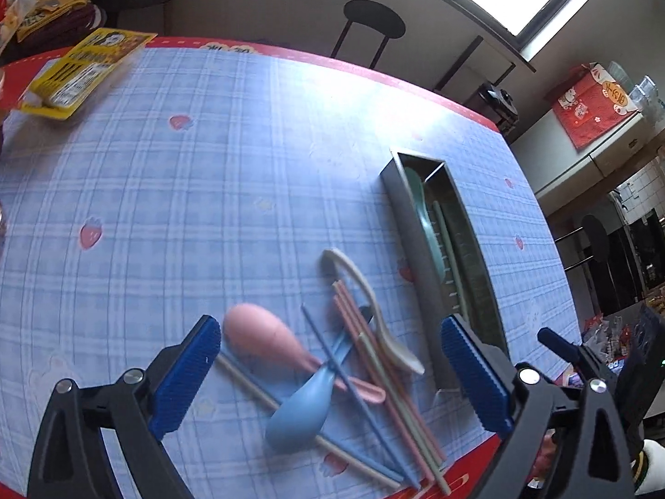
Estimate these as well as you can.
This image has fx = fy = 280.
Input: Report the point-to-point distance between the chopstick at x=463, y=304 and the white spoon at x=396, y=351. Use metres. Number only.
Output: 0.126
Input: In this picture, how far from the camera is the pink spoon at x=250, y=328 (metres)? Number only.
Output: 0.197
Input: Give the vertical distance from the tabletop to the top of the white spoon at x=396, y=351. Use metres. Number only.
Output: 0.028
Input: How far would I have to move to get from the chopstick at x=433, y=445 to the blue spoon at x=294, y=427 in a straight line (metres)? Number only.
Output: 0.154
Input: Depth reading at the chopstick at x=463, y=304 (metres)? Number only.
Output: 0.306
